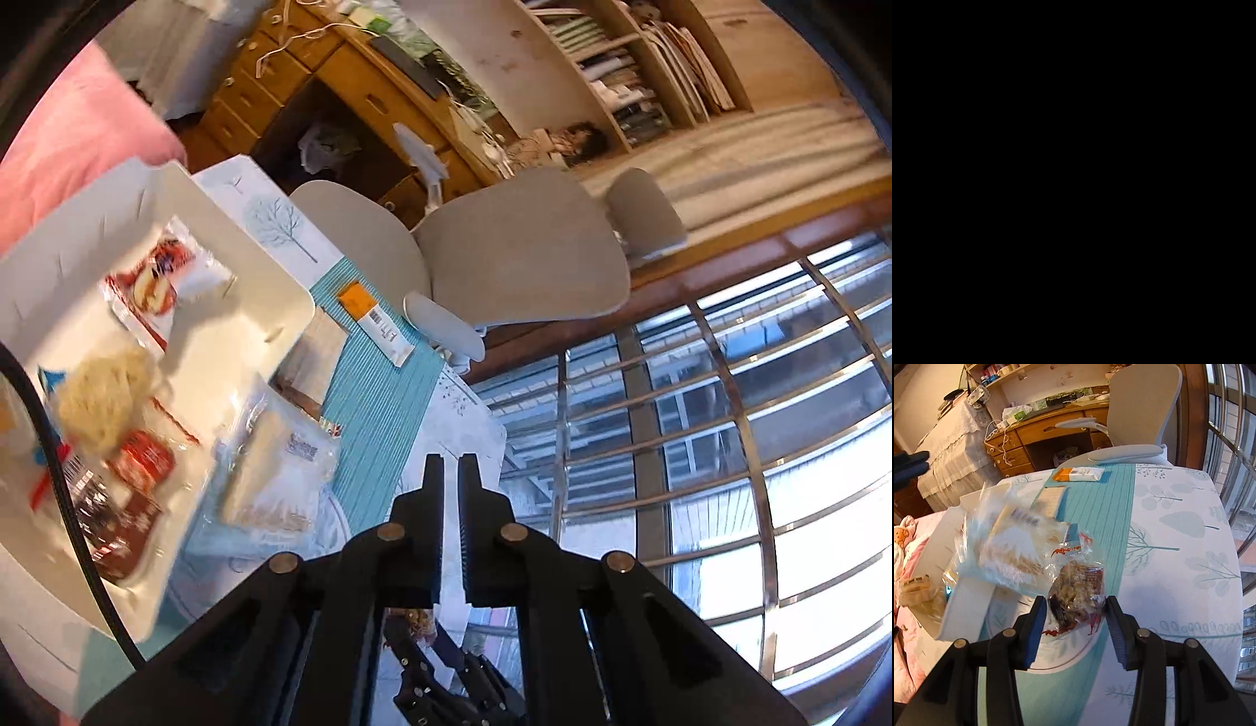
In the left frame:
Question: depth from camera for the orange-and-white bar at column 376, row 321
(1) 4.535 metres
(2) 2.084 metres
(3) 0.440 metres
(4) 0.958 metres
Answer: 3

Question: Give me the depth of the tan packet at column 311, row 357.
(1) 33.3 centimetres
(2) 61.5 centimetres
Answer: 1

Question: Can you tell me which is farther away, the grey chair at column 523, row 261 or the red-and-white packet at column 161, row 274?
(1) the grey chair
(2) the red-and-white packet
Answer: 1

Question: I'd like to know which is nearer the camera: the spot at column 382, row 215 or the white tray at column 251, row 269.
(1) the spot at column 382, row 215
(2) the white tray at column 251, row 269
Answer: 2

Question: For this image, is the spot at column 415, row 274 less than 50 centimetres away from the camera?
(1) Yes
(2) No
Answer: 2

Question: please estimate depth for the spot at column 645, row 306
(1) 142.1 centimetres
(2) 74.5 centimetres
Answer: 2

